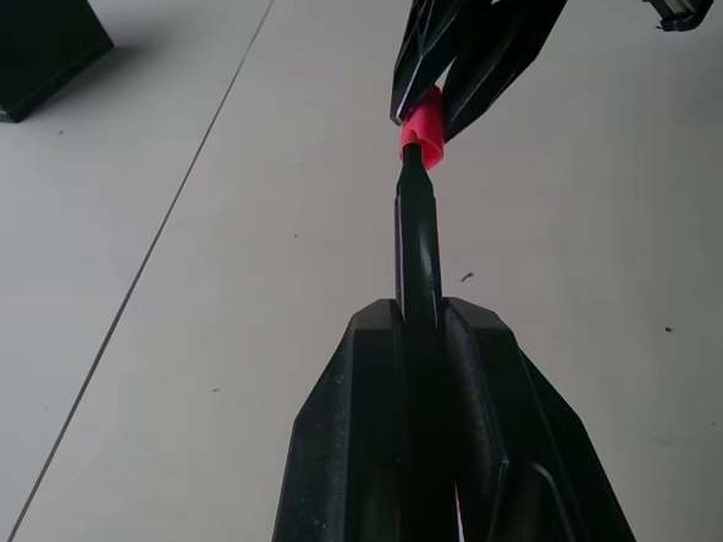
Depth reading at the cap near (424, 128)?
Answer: 12.0 cm
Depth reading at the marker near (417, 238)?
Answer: 9.9 cm
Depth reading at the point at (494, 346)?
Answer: 7.0 cm
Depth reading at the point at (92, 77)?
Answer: 39.4 cm
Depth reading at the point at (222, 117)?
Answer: 31.4 cm
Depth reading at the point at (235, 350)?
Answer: 19.2 cm
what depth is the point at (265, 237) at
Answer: 23.3 cm
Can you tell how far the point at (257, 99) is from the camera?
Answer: 32.2 cm
